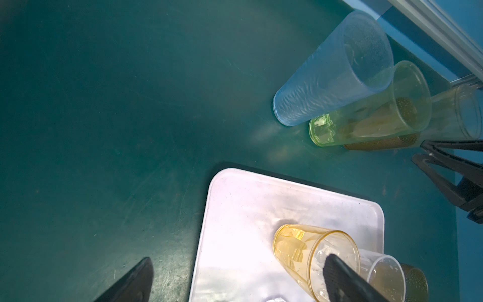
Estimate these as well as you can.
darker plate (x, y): not in frame
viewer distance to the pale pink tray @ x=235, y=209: 253 mm
